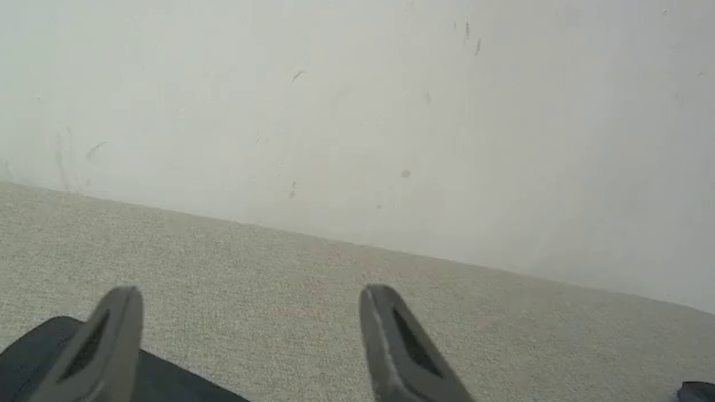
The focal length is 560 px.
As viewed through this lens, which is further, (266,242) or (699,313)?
(699,313)

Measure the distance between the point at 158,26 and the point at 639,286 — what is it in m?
0.700

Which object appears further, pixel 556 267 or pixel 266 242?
pixel 556 267

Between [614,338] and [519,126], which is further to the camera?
[519,126]

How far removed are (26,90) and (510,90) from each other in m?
0.514

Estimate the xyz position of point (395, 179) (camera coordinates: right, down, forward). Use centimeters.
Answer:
(4.2, -2.3, 66.7)

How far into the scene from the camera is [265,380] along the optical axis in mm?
295

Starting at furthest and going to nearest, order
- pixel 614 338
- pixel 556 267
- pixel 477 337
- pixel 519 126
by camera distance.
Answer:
1. pixel 556 267
2. pixel 519 126
3. pixel 614 338
4. pixel 477 337

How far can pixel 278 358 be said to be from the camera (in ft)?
1.039

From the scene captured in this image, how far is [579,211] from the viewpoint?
73.7 cm

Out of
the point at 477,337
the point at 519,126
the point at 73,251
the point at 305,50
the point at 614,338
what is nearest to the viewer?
the point at 73,251

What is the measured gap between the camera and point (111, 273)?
34.2cm

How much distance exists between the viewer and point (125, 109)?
56.5cm

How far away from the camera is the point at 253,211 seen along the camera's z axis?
647mm

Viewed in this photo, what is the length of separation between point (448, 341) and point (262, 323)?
134 millimetres

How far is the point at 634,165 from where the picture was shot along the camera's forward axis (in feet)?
2.367

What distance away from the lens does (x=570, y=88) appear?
0.659 m

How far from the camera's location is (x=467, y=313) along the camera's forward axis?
1.463ft

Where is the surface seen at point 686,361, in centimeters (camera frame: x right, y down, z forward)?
(27.4, 13.6, 50.3)

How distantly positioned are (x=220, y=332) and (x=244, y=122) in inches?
12.76

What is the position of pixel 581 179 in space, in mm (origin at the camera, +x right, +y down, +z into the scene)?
(264, -24, 715)

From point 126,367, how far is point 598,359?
432 mm

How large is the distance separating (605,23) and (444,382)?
0.640 metres
